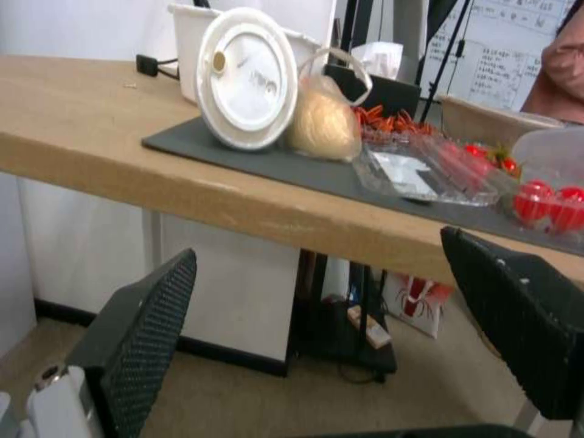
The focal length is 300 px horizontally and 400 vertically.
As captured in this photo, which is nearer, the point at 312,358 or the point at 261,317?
the point at 261,317

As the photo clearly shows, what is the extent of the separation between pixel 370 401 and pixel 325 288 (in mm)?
354

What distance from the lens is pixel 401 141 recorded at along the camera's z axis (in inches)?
15.36

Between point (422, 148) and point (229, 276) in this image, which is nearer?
point (422, 148)

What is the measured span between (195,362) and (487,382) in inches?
48.27

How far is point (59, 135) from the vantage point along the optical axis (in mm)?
216

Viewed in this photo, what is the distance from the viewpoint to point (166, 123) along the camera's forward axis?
307 millimetres

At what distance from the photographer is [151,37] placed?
2.661 feet

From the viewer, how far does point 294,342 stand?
1136 mm

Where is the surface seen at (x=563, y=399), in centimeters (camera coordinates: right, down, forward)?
(6.6, 3.2, 7.2)

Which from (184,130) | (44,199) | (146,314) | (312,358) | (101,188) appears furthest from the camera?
(312,358)

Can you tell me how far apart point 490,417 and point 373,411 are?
0.477 m

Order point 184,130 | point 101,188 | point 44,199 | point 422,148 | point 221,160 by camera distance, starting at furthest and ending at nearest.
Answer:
point 44,199
point 422,148
point 184,130
point 221,160
point 101,188

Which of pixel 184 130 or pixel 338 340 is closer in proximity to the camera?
pixel 184 130

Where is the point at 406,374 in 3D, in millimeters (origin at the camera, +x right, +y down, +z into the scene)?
(471, 470, 1227)

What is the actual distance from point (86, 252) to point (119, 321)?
1139mm

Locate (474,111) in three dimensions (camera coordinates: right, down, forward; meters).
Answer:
(0.272, -0.125, 0.441)

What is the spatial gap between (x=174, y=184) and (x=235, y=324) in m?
0.907

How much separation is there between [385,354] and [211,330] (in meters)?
0.674

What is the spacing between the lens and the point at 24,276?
982mm

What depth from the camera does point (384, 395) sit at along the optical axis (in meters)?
1.123

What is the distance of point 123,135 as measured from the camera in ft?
0.812

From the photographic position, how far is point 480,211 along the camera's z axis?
25.1 centimetres
